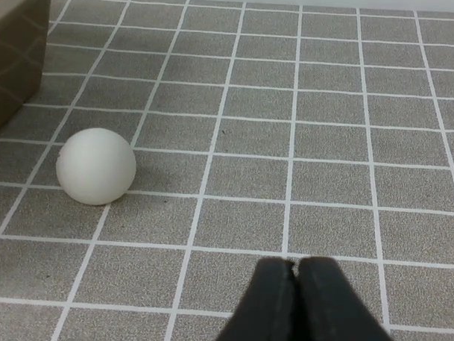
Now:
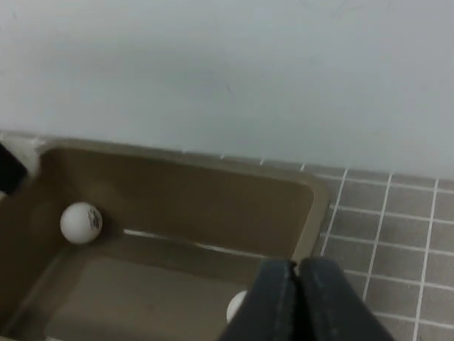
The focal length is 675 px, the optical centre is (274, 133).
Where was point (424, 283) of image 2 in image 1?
[229, 85]
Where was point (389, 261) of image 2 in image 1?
[185, 68]
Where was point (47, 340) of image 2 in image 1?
out of view
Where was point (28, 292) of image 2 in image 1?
out of view
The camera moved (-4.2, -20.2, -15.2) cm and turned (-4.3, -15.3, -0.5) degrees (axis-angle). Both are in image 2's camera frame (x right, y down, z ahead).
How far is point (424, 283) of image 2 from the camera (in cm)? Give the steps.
Same point in image 1: (229, 85)
Lens distortion: small
Without the rotation = (229, 85) rotated by (4.3, 15.3, 0.5) degrees = (412, 32)
Disparity in y = 32 − 283 = -251 px
Pixels from centre = 32 − 133 = -101 px
Depth = (focal length × move down − pixels from centre × move ahead) / disparity = (675 × (-20.2) − (-101) × (-15.2)) / (-251) = (-13635 − 1535.2) / (-251) = -15170.2 / (-251) = 60.4 cm
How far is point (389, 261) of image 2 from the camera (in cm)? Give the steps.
Same point in image 1: (185, 68)
Lens distortion: small
Without the rotation = (185, 68) rotated by (4.3, 15.3, 0.5) degrees = (367, 16)
Disparity in y = 16 − 261 = -245 px
Pixels from centre = 16 − 133 = -117 px
Depth = (focal length × move down − pixels from centre × move ahead) / disparity = (675 × (-20.2) − (-117) × (-15.2)) / (-245) = (-13635 − 1778.4) / (-245) = -15413.4 / (-245) = 62.9 cm
